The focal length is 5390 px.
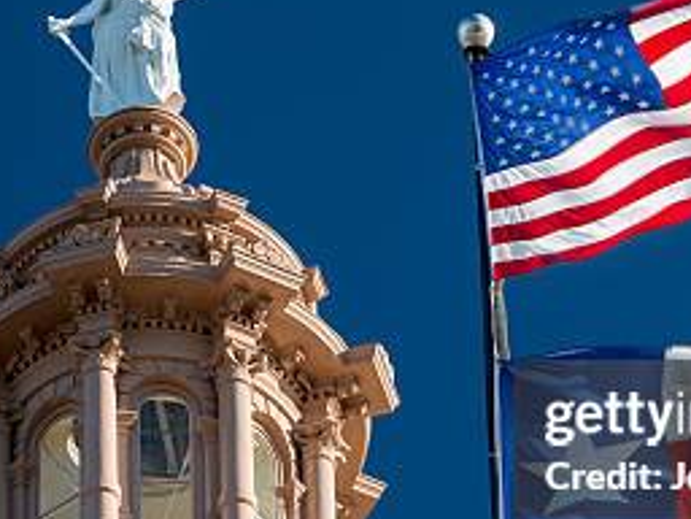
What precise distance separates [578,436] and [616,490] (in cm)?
57

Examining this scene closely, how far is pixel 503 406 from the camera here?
38.7 metres

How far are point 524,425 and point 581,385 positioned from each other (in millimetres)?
594

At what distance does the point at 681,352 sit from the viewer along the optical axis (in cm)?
3915

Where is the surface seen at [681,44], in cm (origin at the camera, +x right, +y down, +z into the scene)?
(267, -170, 4274)

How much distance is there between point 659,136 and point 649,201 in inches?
23.8

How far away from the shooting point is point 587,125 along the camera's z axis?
137ft

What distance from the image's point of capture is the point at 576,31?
4290 cm

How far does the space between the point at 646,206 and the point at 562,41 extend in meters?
1.85

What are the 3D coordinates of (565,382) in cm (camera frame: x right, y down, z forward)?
(159, 89, 3890)

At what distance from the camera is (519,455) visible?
38.6m

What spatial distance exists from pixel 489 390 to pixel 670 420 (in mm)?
1487

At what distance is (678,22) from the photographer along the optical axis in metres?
42.9

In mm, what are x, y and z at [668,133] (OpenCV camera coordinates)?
(2516, -979, 42022)

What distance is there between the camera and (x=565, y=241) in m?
41.1

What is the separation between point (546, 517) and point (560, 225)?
3.84 metres

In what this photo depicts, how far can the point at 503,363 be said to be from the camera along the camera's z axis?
128ft

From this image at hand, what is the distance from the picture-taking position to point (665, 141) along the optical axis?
4202cm
